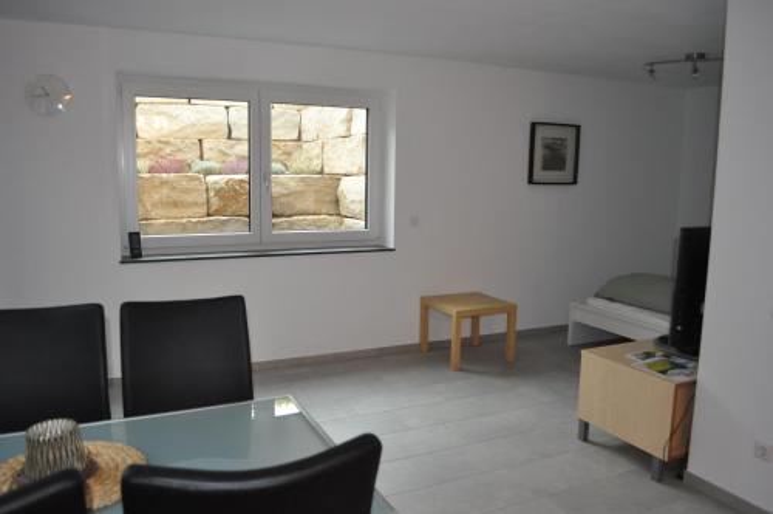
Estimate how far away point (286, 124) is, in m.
4.414
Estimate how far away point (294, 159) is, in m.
4.484
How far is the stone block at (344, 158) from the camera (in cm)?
466.0
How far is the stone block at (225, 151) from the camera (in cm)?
426.6
